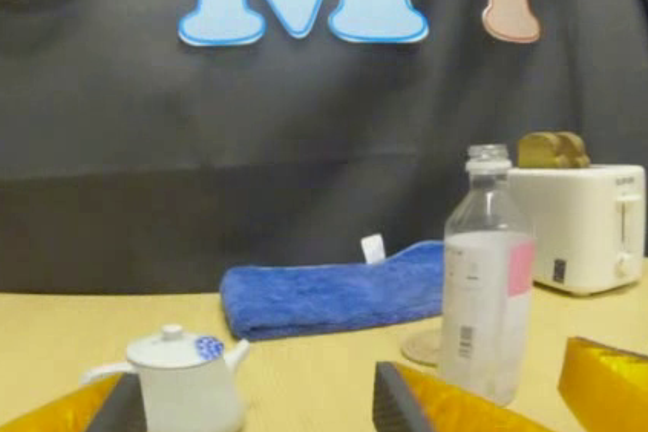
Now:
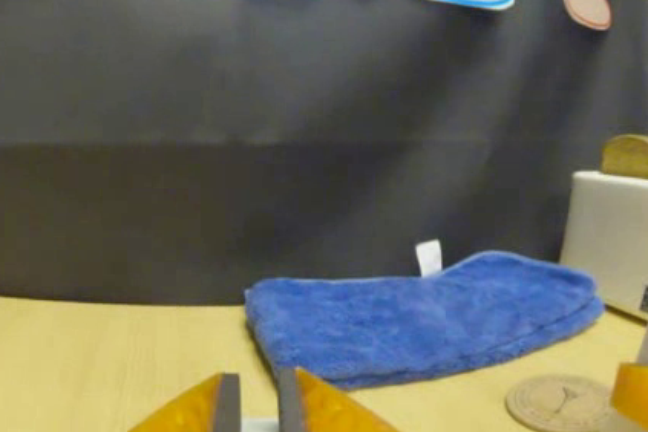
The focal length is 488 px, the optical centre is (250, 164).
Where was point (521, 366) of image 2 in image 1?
[428, 323]
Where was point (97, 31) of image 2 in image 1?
[99, 91]
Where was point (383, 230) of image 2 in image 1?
[334, 228]
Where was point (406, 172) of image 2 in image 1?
[346, 180]
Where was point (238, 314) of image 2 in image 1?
[217, 298]
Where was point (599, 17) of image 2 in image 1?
[524, 31]
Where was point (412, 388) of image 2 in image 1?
[330, 336]
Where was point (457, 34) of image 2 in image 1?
[383, 65]
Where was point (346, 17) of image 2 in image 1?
[287, 63]
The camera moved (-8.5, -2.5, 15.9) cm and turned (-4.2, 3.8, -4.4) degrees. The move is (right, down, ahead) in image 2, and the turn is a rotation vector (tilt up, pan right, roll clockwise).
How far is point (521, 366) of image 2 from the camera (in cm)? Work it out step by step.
Same point in image 1: (428, 323)
Lens distortion: too large to triangulate
Depth by eye ≈ 33.7 cm
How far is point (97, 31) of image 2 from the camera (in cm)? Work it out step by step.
Same point in image 1: (99, 91)
Lens distortion: too large to triangulate
Depth by eye ≈ 45.8 cm
